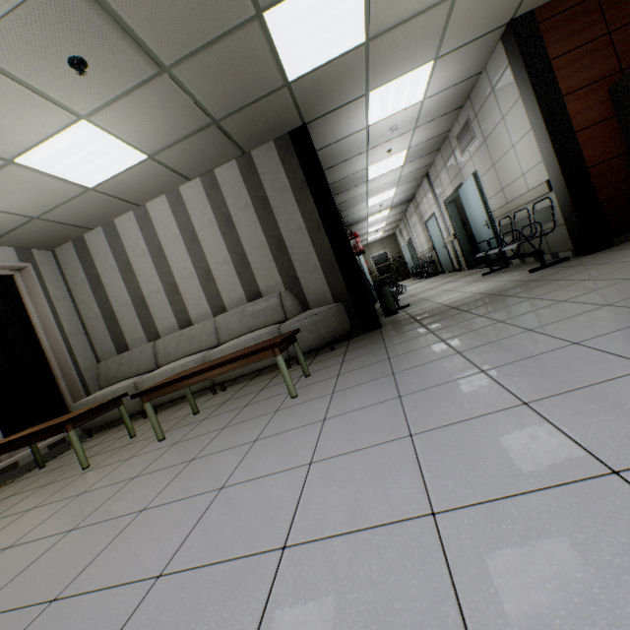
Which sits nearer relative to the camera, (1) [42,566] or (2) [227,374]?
(1) [42,566]

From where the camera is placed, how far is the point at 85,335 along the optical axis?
5.75 m

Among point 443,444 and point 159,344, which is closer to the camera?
point 443,444

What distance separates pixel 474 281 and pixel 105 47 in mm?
6290

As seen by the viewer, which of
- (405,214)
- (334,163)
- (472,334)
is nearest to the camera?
(472,334)

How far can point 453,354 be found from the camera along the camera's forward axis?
2.33m

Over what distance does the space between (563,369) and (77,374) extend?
649 cm

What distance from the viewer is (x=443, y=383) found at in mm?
1882

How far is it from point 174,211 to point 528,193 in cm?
580

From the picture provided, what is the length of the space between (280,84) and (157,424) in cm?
402

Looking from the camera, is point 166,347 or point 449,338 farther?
point 166,347

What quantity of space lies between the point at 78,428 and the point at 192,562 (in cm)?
508

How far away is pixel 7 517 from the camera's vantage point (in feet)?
8.27

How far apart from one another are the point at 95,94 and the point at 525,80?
5206 millimetres

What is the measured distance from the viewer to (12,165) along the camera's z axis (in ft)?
11.2

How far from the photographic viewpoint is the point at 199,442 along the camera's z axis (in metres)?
2.56

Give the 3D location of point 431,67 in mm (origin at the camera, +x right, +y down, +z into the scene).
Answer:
(1688, -3583, 4559)

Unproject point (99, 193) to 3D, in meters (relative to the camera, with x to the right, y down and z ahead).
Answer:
(-3.09, -1.74, 4.52)

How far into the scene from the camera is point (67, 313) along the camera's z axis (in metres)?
5.57

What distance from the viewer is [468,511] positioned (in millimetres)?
913

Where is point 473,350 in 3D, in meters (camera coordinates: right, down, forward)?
(1.13, 0.26, 2.24)

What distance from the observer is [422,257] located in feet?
51.1

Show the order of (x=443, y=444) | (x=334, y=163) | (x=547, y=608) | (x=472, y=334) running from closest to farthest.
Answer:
(x=547, y=608) → (x=443, y=444) → (x=472, y=334) → (x=334, y=163)
